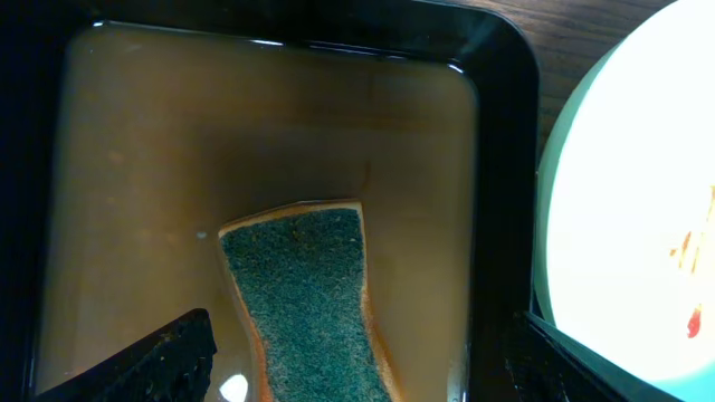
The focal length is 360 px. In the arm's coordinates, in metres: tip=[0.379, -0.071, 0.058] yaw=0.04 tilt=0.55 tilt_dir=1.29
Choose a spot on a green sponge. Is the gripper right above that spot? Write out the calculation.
Green sponge: pixel (307, 296)
Going straight down, the gripper lands at: (339, 302)
Offset right in the picture ≈ -0.011 m
Offset up in the picture ≈ 0.002 m
Picture right, in the arm's axes = (cos(yaw), sin(yaw)) = (cos(0.04), sin(0.04)) = (0.999, 0.040)
Picture up, in the arm's axes = (-sin(yaw), cos(yaw)) = (-0.040, 0.999)
Move = offset right × picture right + offset up × picture up = -0.011 × (0.999, 0.040) + 0.002 × (-0.040, 0.999) = (-0.011, 0.002) m
New position = tip + move = (0.379, -0.071) + (-0.011, 0.002) = (0.368, -0.069) m
Distance to move = √((-0.011)² + 0.002²) = 0.011 m
Lined up (within 0.02 m)? 0.011 < 0.02, so yes
